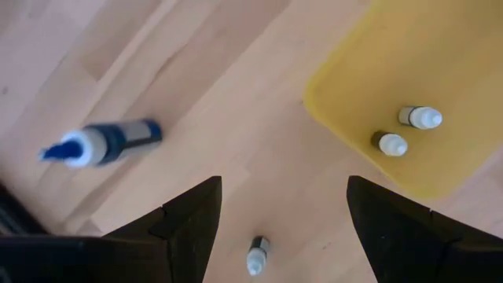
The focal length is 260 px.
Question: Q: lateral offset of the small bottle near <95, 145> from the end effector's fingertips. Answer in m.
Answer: 0.12 to the left

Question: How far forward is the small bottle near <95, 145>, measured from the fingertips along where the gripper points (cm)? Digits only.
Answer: 7

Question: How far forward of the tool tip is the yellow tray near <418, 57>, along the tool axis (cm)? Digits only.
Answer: 14

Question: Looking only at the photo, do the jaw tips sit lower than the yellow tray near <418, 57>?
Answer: yes

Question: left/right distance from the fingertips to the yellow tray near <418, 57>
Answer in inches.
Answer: 5 to the right

